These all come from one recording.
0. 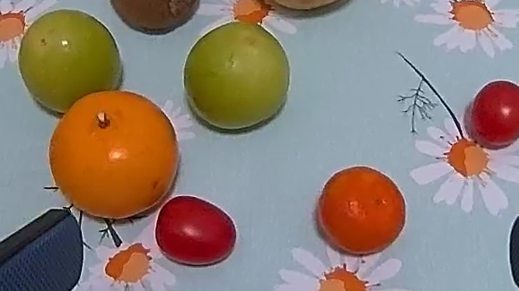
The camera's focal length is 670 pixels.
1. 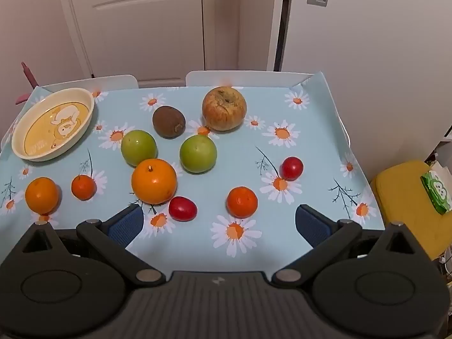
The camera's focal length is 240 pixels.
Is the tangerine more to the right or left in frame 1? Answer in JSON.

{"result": "left"}

